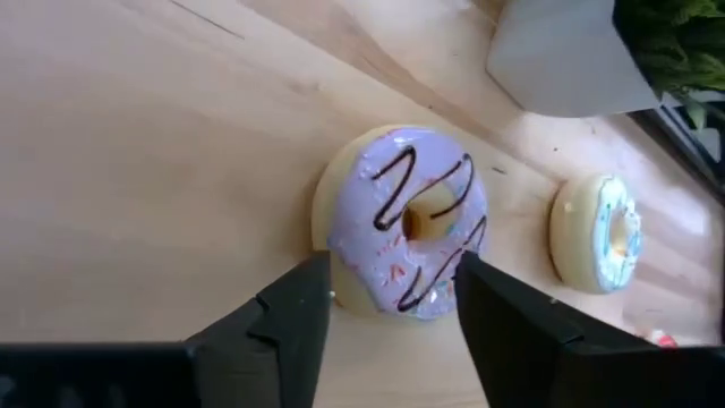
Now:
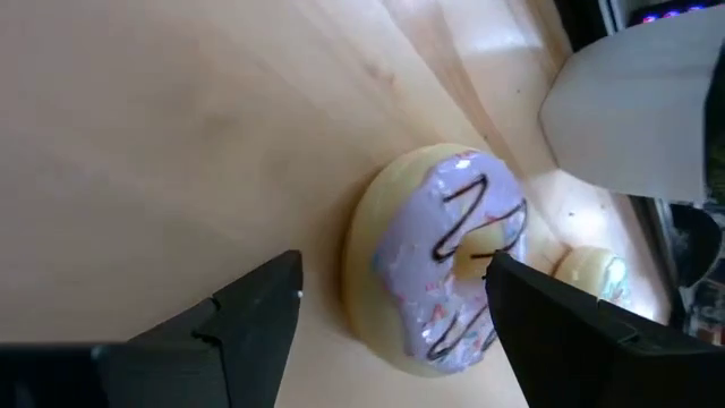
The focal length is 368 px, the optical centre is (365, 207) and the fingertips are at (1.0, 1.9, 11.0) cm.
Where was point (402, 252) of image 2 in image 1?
[347, 229]
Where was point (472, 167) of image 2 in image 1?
[398, 142]
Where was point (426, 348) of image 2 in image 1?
[395, 302]
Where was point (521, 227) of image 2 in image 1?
[469, 179]
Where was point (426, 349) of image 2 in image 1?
[395, 303]
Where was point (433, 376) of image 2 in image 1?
[413, 325]
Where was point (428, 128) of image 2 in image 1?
[367, 116]
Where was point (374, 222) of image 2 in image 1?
[323, 212]
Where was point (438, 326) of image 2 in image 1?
[402, 282]
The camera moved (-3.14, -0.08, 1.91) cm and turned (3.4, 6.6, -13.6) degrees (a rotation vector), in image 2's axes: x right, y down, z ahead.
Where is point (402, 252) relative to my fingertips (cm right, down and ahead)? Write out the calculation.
In image 1: (347, 229)
Lens distortion: small
With the camera's turn undone = (347, 229) rotated by (-3.4, -6.6, 13.6) degrees = (297, 241)
Parallax in x = 297 - 402 = -105 px
Pixels from centre = 297 - 365 = -68 px
Depth = (focal length * move right - pixels from centre * move ahead) / parallax = (368 * (-3.14) - (-68) * 1.91) / (-105) = (-1155.52 - (-129.88)) / (-105) = -1025.64 / (-105) = 9.8 cm
Right of the camera = (x - centre x) * depth / focal length = (402 - 365) * 9.8 / 368 = 1.0 cm
Down from the camera = (y - centre y) * depth / focal length = (252 - 207) * 9.8 / 368 = 1.2 cm
From the fingertips = (right, down, depth) - fingertips = (1.0, 1.2, 9.8) - (1.0, 1.9, 11.0) = (0.0, -0.7, -1.2) cm
Would the fingertips close on that exact spot? maybe
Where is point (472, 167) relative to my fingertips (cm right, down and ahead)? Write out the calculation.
In image 1: (398, 142)
Lens distortion: small
With the camera's turn undone = (398, 142) rotated by (-3.4, -6.6, 13.6) degrees = (367, 169)
Parallax in x = 367 - 472 = -105 px
Pixels from centre = 367 - 365 = 2 px
Depth = (focal length * move right - pixels from centre * move ahead) / parallax = (368 * (-3.14) - 2 * 1.91) / (-105) = (-1155.52 - 3.82) / (-105) = -1159.34 / (-105) = 11.0 cm
Right of the camera = (x - centre x) * depth / focal length = (472 - 365) * 11.0 / 368 = 3.2 cm
Down from the camera = (y - centre y) * depth / focal length = (167 - 207) * 11.0 / 368 = -1.2 cm
From the fingertips = (right, down, depth) - fingertips = (3.2, -1.2, 11.0) - (1.0, 1.9, 11.0) = (2.2, -3.1, 0.0) cm
Would the fingertips close on that exact spot? no
